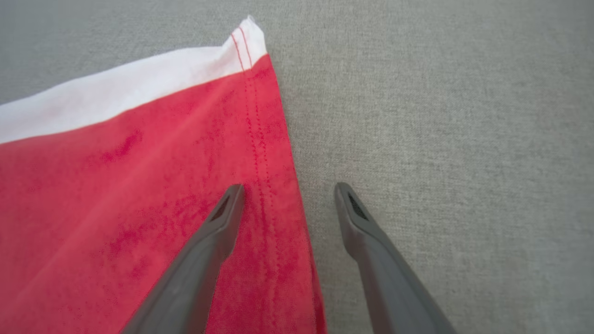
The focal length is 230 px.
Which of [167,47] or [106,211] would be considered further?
[167,47]

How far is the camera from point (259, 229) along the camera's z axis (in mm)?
102

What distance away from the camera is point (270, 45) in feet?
0.484

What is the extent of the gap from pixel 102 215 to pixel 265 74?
0.370 feet

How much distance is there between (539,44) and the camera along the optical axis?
0.444 feet

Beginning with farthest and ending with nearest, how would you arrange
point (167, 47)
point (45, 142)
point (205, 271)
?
point (167, 47) > point (45, 142) > point (205, 271)

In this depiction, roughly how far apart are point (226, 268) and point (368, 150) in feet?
0.283

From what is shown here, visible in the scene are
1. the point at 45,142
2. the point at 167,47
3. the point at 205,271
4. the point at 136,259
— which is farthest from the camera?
the point at 167,47

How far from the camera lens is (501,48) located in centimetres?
13.5

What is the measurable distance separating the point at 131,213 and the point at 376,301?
11.2 cm

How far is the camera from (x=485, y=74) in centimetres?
12.7

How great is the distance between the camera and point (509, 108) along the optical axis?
0.117 metres

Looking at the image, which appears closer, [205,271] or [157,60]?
[205,271]

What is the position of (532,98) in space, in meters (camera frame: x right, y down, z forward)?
(0.127, -0.037, 0.119)

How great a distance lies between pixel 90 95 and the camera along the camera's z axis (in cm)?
13.5

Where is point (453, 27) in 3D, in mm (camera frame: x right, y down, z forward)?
(98, -88, 145)

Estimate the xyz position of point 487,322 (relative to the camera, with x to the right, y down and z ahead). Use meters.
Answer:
(0.077, 0.062, 0.083)

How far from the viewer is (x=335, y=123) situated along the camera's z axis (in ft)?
0.394

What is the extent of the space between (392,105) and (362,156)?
35mm

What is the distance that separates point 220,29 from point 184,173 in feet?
0.353

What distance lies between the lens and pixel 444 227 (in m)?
0.097

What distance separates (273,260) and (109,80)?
0.145m

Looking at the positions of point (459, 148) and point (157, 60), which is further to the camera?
point (157, 60)
